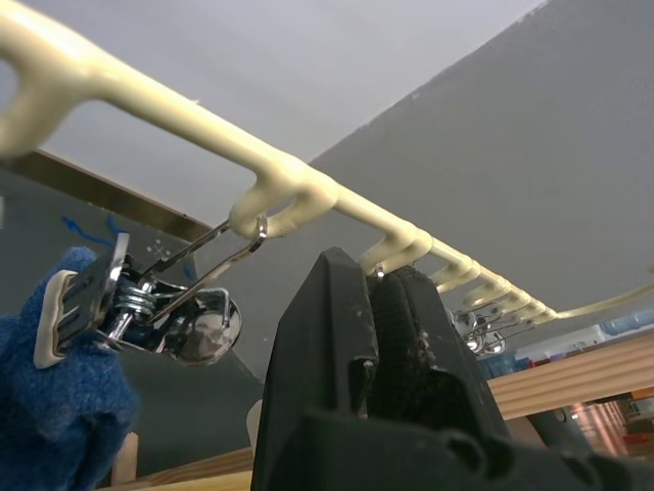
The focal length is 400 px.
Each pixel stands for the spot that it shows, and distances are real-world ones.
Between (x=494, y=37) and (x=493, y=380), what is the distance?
674mm

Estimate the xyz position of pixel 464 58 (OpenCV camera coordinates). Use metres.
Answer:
(0.280, -0.376, 0.801)

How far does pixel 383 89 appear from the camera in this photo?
34.05 inches

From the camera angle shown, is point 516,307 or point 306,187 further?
point 516,307

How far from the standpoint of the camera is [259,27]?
0.680 metres

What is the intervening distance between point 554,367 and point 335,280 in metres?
0.437

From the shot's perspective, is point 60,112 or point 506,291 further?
point 506,291

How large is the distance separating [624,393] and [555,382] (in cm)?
6.0

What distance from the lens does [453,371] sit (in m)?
0.062

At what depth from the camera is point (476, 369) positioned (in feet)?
0.221

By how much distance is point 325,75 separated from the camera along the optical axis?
79.2cm

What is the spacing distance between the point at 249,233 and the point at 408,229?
0.034 metres

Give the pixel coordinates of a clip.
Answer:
[153, 307]

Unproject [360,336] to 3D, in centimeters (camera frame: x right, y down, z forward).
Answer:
(0.6, 1.5, 6.5)

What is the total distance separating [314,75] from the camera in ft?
2.576

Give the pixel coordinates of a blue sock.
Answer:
(51, 409)

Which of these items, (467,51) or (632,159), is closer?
(632,159)

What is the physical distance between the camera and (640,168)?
0.580m

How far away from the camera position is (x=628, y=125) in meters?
0.598
